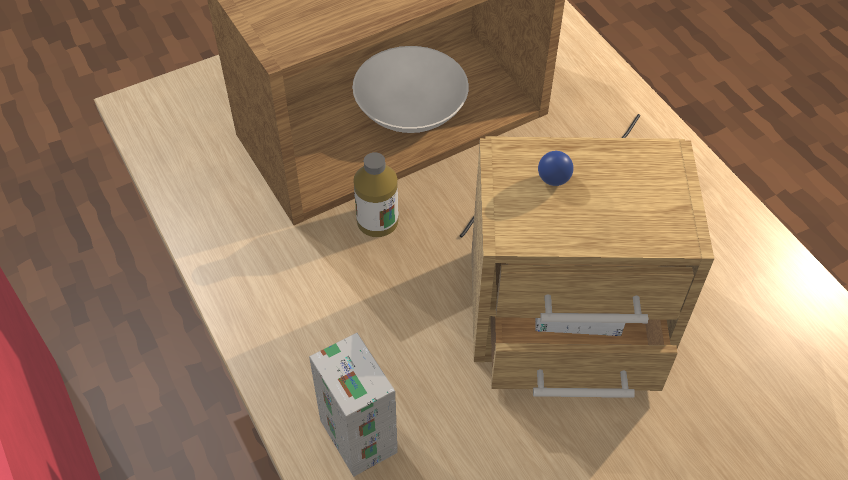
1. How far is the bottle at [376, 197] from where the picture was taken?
Looks like 1.41 meters.
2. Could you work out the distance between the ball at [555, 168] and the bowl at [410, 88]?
0.51 meters
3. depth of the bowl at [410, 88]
That's 1.64 meters.
